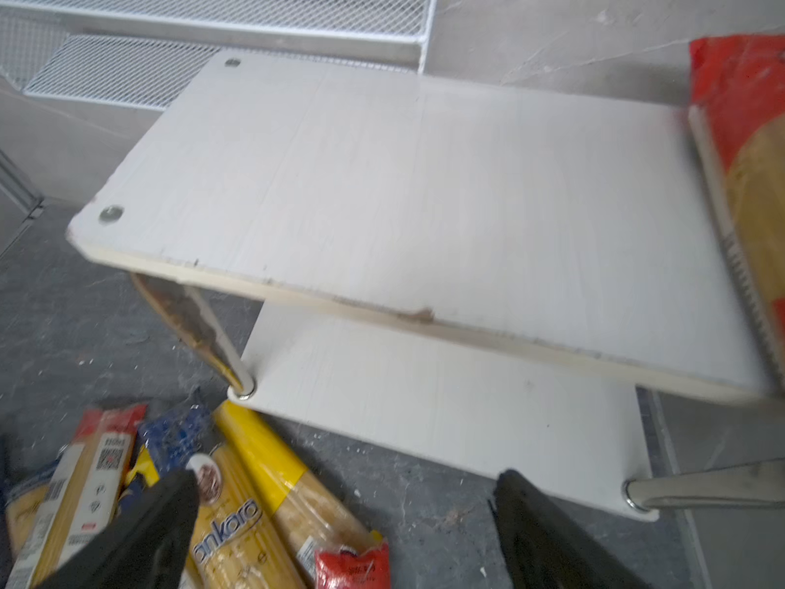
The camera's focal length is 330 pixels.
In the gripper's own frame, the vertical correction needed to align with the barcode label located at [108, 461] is 25.8 cm down.
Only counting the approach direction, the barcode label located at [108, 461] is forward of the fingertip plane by 21.0 cm.
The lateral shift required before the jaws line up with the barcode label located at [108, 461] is 28.2 cm left.
